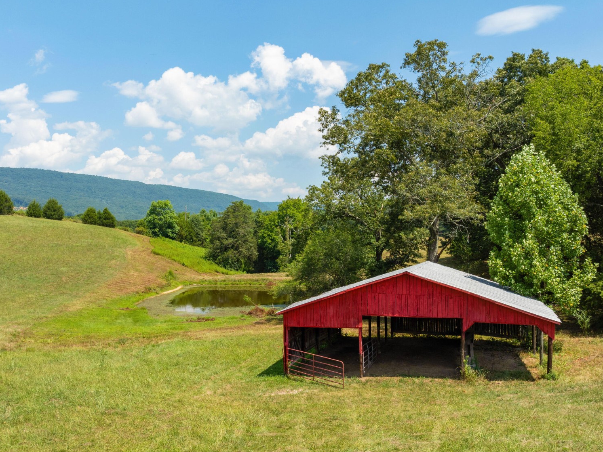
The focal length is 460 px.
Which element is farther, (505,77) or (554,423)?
(505,77)

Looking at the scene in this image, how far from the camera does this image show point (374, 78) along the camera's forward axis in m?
42.7

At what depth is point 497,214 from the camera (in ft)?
94.6

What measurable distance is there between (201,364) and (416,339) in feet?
47.9

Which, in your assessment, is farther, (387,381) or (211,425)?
(387,381)

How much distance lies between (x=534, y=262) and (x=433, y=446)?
16.3m

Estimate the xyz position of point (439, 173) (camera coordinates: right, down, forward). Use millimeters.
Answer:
(11147, -4305, 38127)

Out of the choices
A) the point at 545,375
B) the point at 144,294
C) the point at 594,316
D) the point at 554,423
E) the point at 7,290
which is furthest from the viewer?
the point at 144,294

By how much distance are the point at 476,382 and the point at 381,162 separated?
2263cm

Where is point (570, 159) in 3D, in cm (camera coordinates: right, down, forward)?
(1910, -471, 3392)

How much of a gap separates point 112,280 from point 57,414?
44.7 meters

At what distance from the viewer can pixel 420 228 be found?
36.2 metres

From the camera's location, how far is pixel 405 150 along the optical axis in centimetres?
3991

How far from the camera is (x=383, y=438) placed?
14516 millimetres

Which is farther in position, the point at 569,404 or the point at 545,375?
the point at 545,375

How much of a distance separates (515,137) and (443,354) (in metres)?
23.3

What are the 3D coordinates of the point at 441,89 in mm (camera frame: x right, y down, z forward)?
(12444, -12207, 41890)

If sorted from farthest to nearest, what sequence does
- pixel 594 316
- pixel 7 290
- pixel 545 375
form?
pixel 7 290
pixel 594 316
pixel 545 375

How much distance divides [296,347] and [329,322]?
12.6ft

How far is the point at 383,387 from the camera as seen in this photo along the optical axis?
20.9 m

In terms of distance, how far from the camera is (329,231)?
146ft

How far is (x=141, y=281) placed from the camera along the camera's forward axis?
64.6 meters

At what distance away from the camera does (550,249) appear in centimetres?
2673
